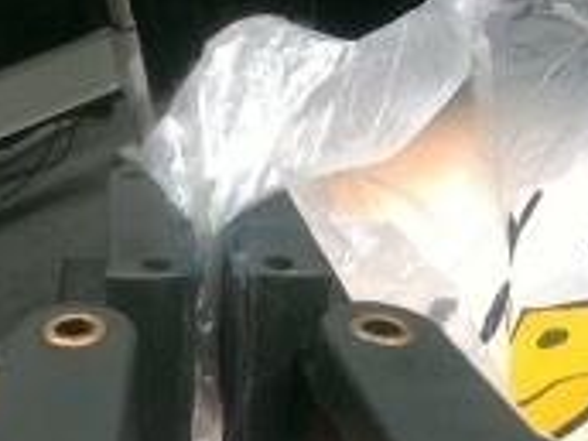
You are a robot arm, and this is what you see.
What depth would a depth sensor at the camera report for point (162,435), in feet?
0.3
what is distance between point (107,52) and point (8,76)
In feet, please.
0.8
Point (8,76) — depth, in feet?
5.2
